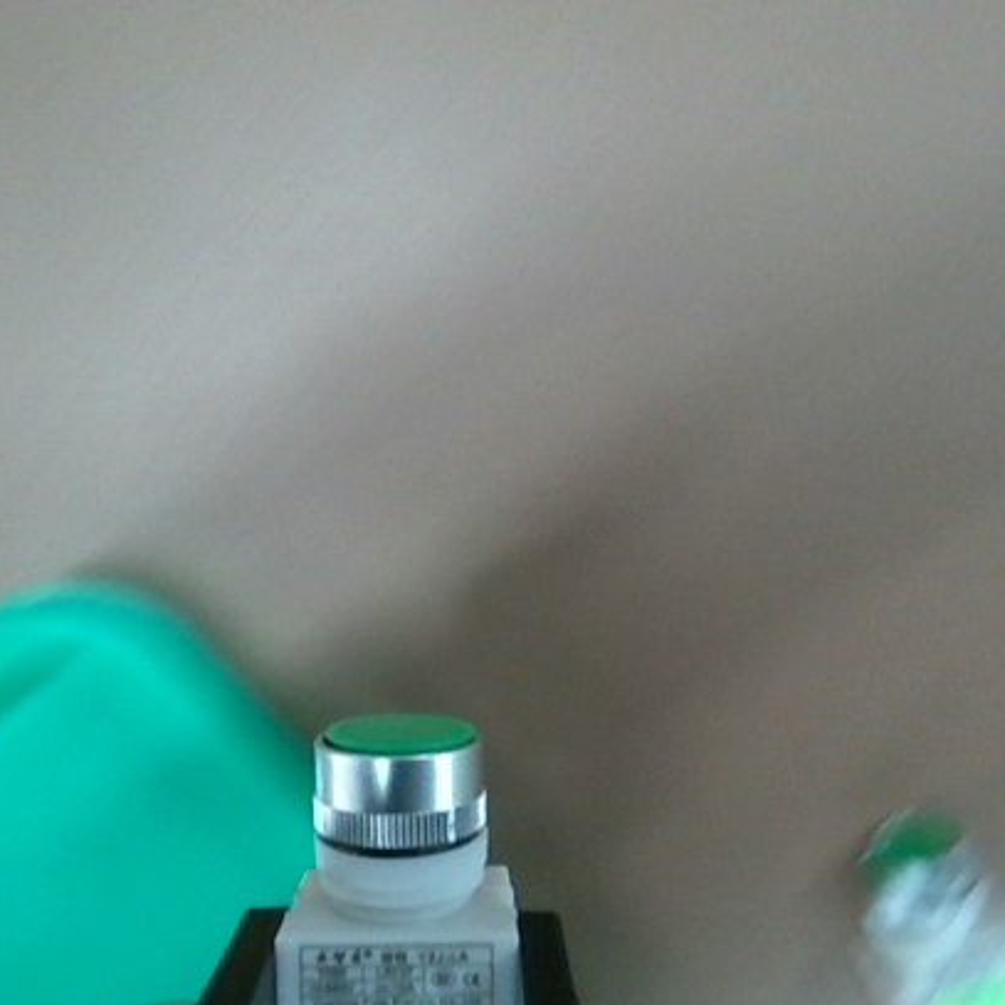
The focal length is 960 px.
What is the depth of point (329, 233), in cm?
23.9
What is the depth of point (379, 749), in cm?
15.0
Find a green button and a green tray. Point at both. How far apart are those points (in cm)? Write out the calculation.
Green button: at (406, 734), depth ≈ 16.2 cm
Green tray: at (20, 858), depth ≈ 28.0 cm
Difference in the image plane ≈ 13.1 cm
Depth difference = 28.0 - 16.2 = 11.8 cm
Total distance = sqrt(difference in the image plane^2 + depth difference^2) = sqrt(13.1^2 + 11.8^2) = 17.6 cm
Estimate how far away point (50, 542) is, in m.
0.257
